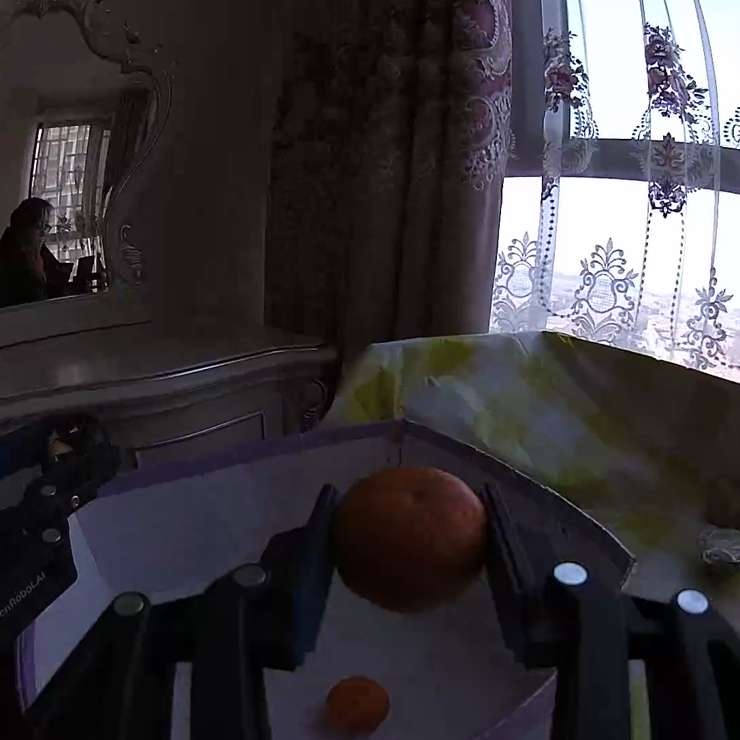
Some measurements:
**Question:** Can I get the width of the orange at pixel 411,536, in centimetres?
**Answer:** About 3.7 cm

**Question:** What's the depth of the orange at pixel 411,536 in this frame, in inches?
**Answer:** About 3.7 in

